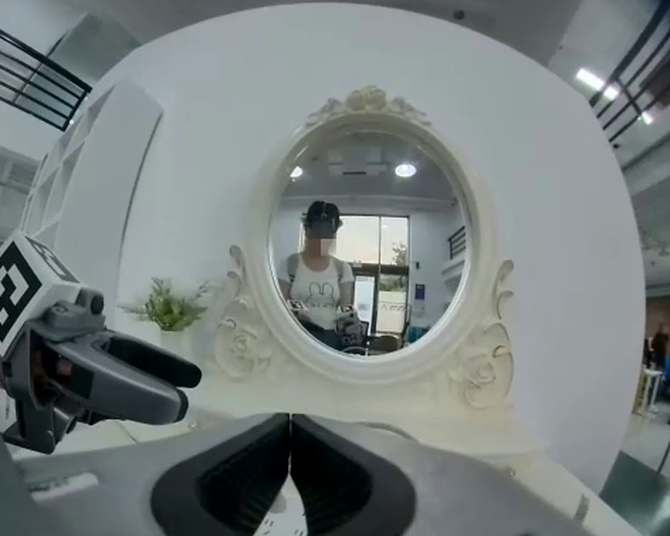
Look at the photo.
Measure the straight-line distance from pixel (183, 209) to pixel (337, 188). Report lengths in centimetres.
44.8 cm.

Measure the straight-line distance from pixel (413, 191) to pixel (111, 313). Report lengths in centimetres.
103.3 cm.

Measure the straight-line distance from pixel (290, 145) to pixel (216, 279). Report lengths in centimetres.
38.5 cm.

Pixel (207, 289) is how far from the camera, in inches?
18.2 in.

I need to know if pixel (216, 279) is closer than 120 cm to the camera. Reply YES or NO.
YES.

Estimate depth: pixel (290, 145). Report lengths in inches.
20.2 in.

